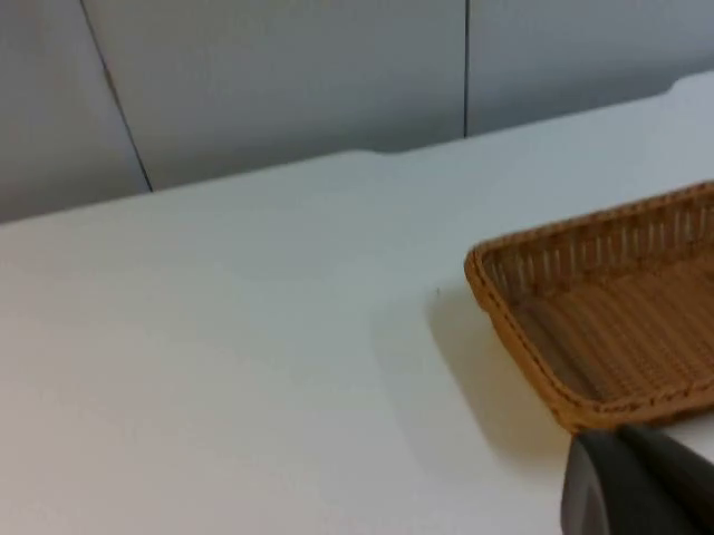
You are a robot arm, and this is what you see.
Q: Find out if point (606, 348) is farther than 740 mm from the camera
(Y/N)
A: N
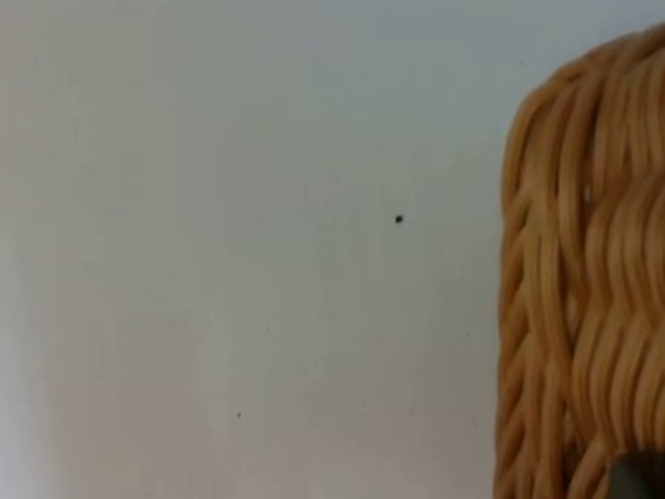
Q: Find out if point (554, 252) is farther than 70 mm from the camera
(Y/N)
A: Y
